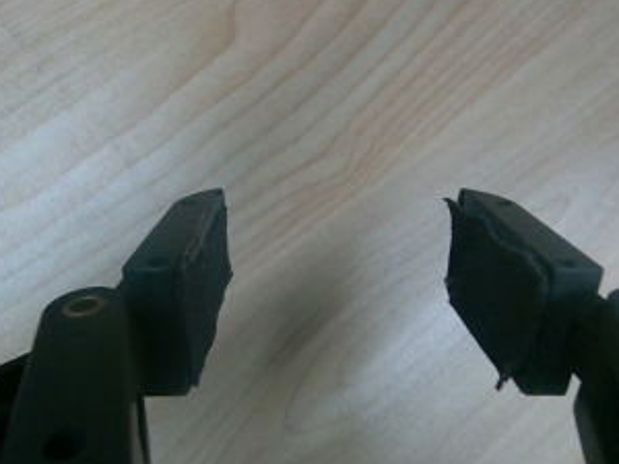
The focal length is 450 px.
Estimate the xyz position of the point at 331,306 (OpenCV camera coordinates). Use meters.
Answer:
(0.007, 0.024, 0.147)

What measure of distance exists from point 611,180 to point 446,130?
64 millimetres

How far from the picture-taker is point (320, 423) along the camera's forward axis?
5.53 inches

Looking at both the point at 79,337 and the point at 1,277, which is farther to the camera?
the point at 1,277

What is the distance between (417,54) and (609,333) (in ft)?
0.417

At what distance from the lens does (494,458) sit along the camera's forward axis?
0.467 ft

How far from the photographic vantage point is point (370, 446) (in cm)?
14.0

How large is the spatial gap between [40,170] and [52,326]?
0.099m

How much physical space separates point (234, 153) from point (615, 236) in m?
0.139

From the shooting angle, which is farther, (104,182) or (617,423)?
(104,182)

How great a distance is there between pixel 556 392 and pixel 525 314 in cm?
1.7

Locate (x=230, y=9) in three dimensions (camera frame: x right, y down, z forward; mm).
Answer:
(-29, -82, 164)

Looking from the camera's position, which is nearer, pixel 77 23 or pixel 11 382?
pixel 11 382

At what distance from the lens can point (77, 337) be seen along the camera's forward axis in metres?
0.067

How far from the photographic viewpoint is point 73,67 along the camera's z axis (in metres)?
0.156

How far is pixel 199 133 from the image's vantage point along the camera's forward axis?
15.5 cm

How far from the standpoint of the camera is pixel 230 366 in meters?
0.142

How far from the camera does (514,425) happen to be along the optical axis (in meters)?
0.145

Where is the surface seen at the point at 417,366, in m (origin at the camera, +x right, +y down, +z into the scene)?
(0.035, 0.044, 0.146)

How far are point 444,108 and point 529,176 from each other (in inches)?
1.54

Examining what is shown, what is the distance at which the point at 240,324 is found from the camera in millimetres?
144
